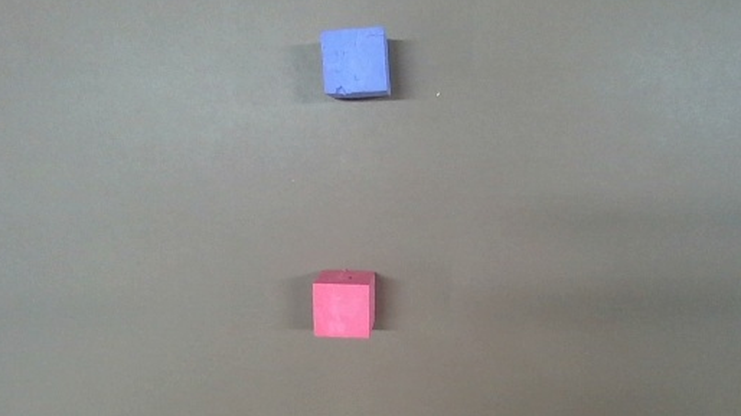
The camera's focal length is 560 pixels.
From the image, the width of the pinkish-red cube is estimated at 6.4 cm.
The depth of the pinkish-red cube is 58.2 cm.
